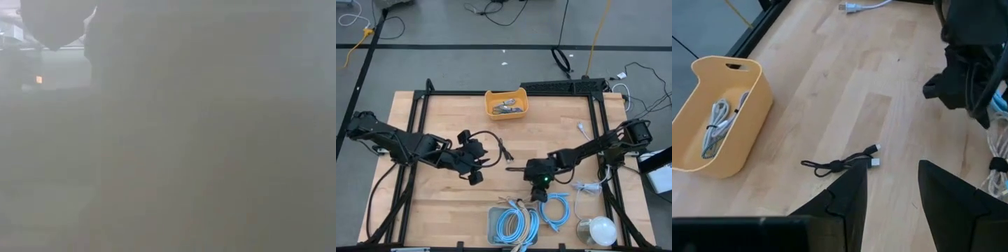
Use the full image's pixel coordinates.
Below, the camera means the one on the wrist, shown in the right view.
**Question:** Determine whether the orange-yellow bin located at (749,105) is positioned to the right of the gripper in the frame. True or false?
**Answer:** False.

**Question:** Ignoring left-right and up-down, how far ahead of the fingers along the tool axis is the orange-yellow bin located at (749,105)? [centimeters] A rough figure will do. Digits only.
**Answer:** 25

